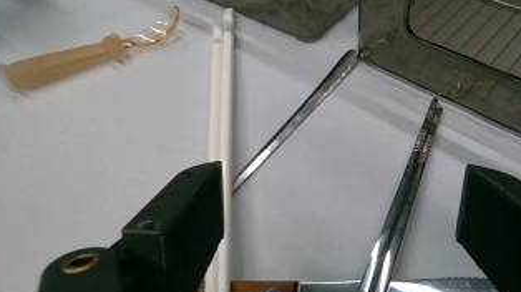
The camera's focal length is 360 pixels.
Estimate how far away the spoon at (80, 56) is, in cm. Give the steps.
True span ≈ 12.1 cm
Endpoints: (6, 82), (176, 24)
Span in the image = √((176 - 6)² + (82 - 24)²) = 180 px
Distance = focal length × true span / span in the image = 360 × 12.1 / 180 = 24.2 cm
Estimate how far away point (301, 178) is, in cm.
18.1
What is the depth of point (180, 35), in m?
0.270
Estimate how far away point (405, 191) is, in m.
0.169
